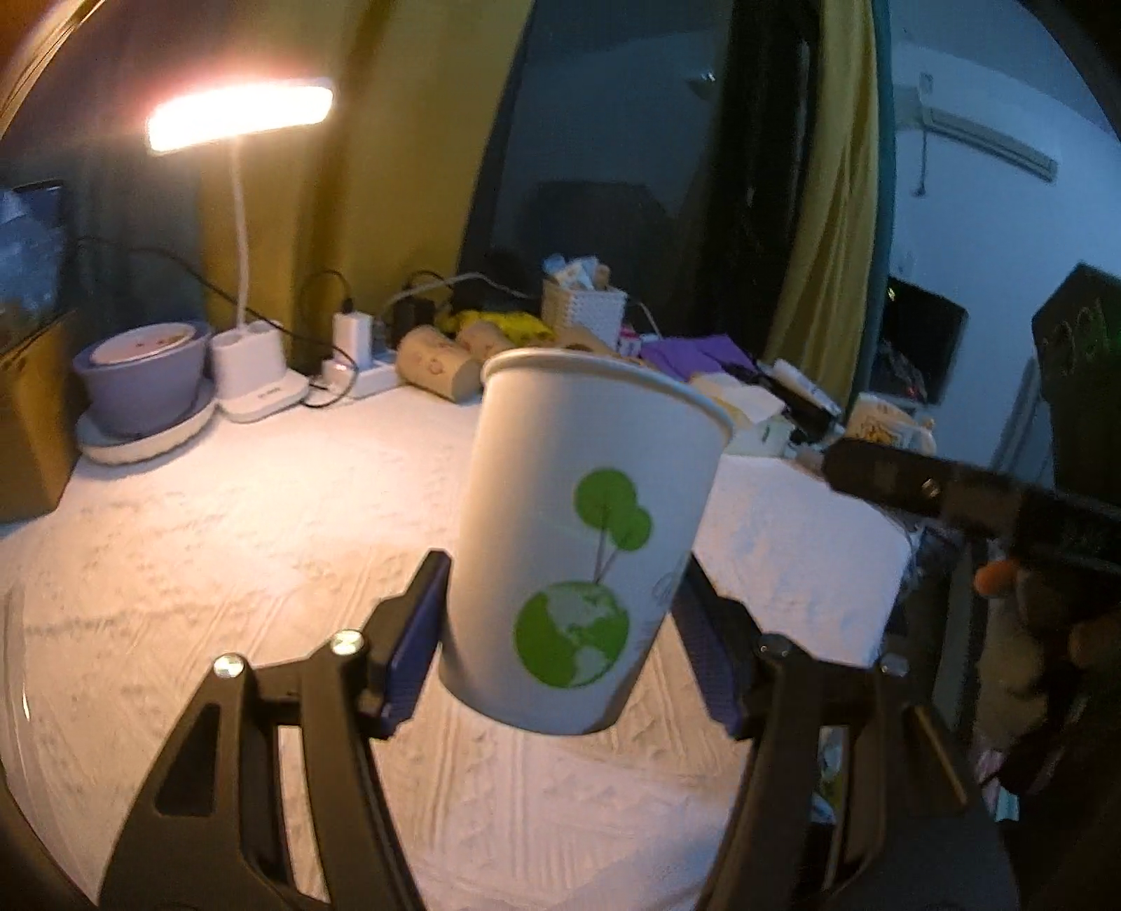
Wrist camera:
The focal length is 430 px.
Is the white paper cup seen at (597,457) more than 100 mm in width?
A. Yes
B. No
B
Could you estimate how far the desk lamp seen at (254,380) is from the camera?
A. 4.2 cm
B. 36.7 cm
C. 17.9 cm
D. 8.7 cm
B
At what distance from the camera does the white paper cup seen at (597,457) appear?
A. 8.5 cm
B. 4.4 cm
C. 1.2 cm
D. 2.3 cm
A
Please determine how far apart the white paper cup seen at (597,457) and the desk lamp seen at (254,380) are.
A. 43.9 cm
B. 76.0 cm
A
